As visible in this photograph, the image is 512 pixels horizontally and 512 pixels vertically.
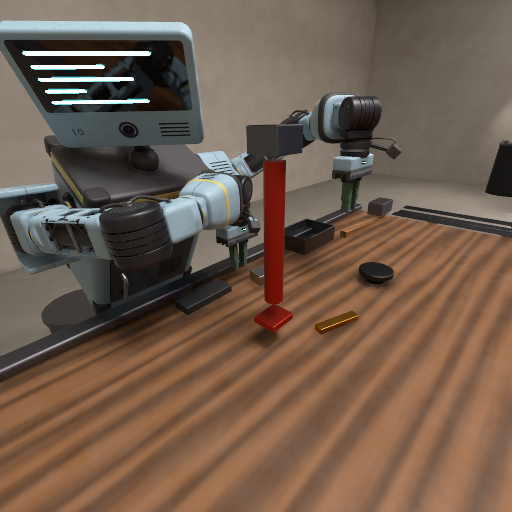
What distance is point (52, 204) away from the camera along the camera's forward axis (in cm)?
63.9

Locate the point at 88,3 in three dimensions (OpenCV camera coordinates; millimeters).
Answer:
(-1589, -2395, 2738)

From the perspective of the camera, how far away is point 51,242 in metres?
0.55

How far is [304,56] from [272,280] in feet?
19.08

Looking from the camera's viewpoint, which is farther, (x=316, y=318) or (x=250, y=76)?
(x=250, y=76)

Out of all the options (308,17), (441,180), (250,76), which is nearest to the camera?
(250,76)

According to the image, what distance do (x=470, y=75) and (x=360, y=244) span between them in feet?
22.47

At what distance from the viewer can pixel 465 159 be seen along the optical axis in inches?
238.05

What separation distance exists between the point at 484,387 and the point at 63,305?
194.0 centimetres

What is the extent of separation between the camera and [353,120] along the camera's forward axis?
61.0 cm

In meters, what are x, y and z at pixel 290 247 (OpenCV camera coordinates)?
(0.117, -0.029, 0.981)

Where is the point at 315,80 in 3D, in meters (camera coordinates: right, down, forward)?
(1.123, -3.313, 5.448)

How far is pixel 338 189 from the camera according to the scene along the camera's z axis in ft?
19.26

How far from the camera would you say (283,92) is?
492.8cm

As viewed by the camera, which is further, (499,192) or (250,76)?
(499,192)

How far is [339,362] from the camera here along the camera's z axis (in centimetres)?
53.1

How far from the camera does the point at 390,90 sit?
259.10 inches

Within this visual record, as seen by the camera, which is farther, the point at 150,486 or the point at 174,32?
the point at 174,32

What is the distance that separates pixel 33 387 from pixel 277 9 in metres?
5.56

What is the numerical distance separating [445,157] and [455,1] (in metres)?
2.79

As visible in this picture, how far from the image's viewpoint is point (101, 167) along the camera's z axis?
65.8cm

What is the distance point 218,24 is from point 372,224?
13.031ft

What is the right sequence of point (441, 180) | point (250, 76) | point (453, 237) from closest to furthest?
point (453, 237) < point (250, 76) < point (441, 180)
